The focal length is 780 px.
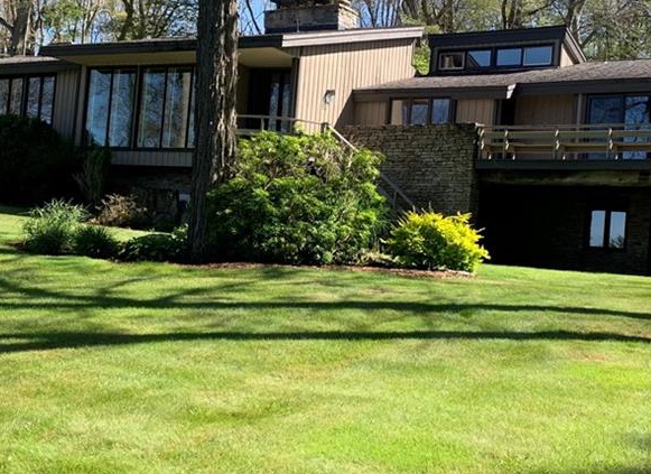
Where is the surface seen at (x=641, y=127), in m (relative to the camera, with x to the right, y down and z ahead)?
(7.66, -2.65, 18.09)

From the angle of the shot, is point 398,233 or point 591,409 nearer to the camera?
point 591,409

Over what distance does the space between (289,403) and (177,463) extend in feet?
3.61

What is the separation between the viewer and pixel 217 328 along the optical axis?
7161 mm

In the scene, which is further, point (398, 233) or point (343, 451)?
point (398, 233)

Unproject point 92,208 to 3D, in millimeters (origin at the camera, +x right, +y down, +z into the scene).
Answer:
(-6071, -776, 21535)

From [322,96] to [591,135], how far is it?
7.76 m

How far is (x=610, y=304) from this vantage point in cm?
929

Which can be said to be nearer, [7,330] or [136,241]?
[7,330]

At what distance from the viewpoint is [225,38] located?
11821mm

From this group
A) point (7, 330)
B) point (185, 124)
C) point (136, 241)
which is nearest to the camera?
point (7, 330)

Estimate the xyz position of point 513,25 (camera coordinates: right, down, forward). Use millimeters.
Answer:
(8141, -9192, 32711)

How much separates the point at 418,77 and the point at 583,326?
59.9ft

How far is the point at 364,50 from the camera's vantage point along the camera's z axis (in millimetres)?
23476

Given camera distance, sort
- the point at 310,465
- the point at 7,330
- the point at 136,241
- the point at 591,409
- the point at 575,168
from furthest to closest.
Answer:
1. the point at 575,168
2. the point at 136,241
3. the point at 7,330
4. the point at 591,409
5. the point at 310,465

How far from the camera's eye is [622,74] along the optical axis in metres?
19.2

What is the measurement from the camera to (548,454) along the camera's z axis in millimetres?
3875

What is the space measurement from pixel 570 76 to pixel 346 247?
1088 cm

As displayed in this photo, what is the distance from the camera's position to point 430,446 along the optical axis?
4015mm

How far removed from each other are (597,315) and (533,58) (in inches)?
658

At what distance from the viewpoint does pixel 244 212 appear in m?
11.8

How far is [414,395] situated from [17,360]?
9.44 feet

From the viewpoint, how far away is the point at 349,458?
3.87 metres
